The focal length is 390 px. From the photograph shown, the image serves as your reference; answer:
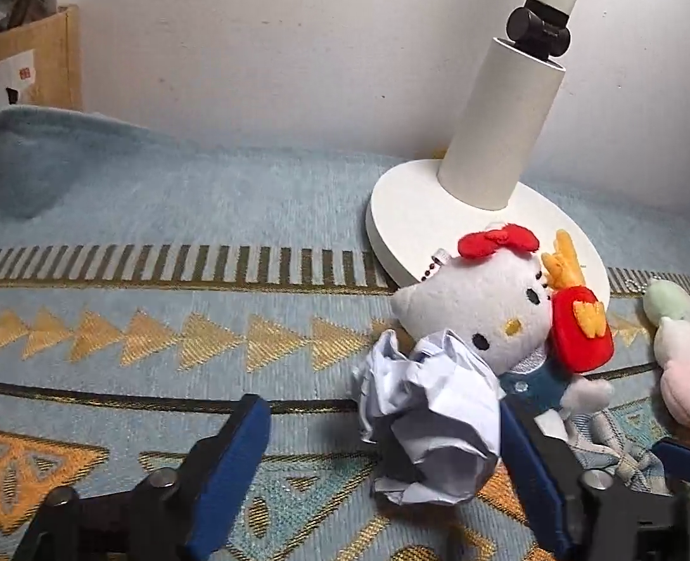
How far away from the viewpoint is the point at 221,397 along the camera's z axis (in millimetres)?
133

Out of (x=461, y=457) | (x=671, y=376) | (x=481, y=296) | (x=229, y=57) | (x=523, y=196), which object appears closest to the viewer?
(x=461, y=457)

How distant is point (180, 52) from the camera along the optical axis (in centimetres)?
20.0

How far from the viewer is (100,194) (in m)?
0.197

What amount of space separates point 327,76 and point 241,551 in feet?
0.827

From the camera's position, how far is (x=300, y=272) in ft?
0.598

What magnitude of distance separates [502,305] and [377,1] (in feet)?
0.648

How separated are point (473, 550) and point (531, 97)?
20.8 centimetres

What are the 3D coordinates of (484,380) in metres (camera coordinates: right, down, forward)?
(0.040, 0.029, 0.106)

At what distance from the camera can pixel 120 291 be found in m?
0.157

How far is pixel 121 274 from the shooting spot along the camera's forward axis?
16.4 centimetres

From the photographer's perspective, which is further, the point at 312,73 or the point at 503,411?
the point at 312,73

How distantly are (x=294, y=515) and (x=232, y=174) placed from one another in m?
0.193

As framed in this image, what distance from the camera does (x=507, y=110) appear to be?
0.180m

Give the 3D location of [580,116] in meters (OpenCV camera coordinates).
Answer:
(0.187, -0.136, 0.254)

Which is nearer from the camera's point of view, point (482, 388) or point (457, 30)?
point (482, 388)

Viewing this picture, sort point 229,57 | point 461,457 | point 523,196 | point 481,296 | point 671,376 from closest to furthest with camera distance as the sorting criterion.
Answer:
1. point 461,457
2. point 481,296
3. point 671,376
4. point 229,57
5. point 523,196

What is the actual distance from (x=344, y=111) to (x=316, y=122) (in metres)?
0.020

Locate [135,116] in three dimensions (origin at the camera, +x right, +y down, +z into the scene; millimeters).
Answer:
(-144, -111, 220)

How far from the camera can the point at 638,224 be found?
306 millimetres

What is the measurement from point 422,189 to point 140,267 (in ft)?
0.527

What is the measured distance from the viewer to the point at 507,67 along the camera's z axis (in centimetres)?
16.6

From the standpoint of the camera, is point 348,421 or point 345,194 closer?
point 348,421
